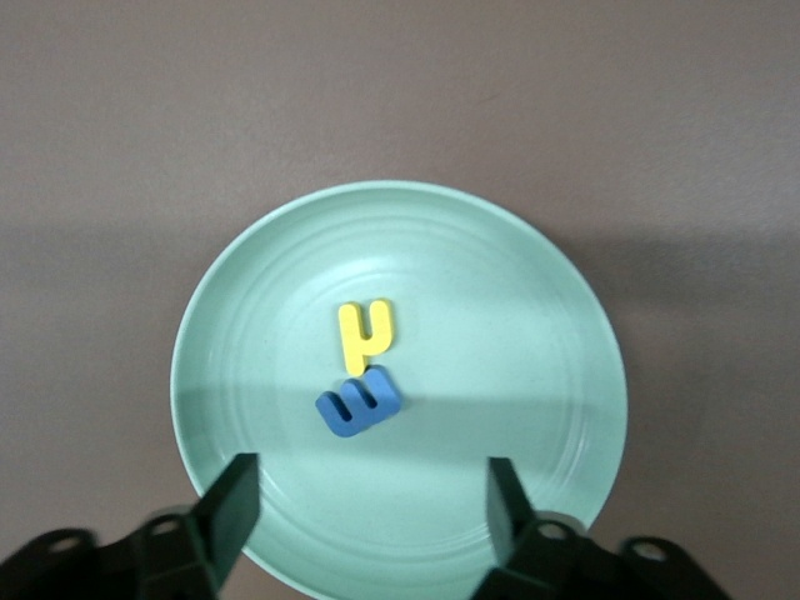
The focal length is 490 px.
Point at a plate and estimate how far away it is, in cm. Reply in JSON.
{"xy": [525, 339], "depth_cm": 21.8}
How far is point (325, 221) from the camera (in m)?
0.21
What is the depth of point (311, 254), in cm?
21.9
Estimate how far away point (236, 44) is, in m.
0.22
